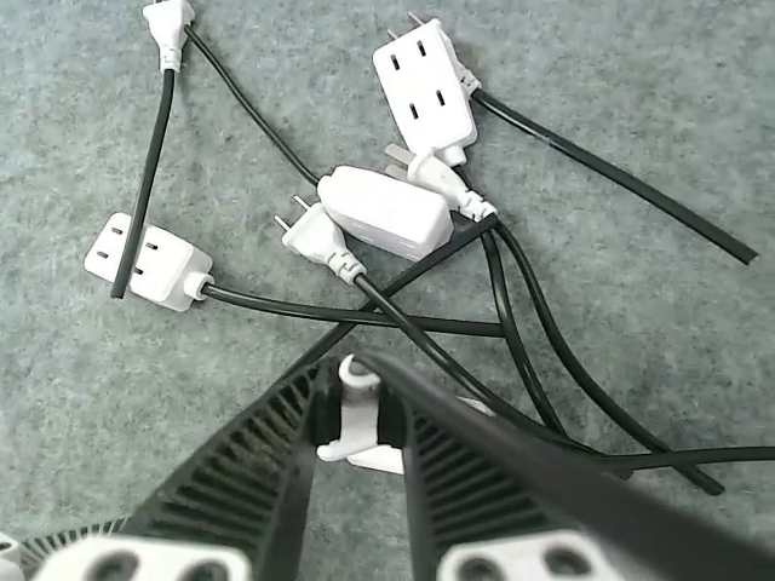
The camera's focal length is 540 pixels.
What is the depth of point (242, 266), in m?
0.244
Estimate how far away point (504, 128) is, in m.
0.237
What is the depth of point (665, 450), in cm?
18.6
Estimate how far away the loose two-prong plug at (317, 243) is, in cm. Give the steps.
Physical span ≈ 1.8 cm
Edges: (305, 256), (337, 226)
Span in the image = √((337 − 305)² + (256 − 226)²) = 44 px
Distance = focal length × physical span / span in the image = 540 × 1.8 / 44 = 22.1 cm
